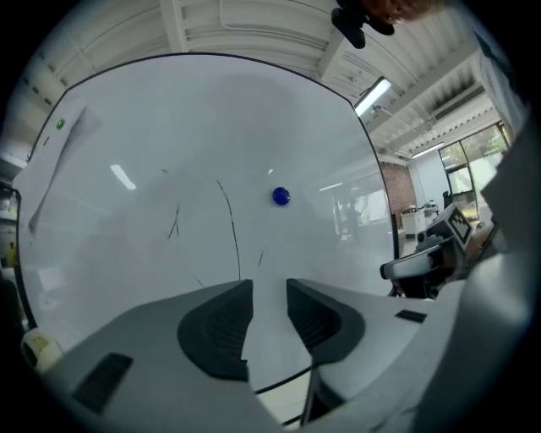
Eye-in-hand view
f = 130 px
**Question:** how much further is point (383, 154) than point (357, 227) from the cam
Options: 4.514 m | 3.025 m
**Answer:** 3.025 m

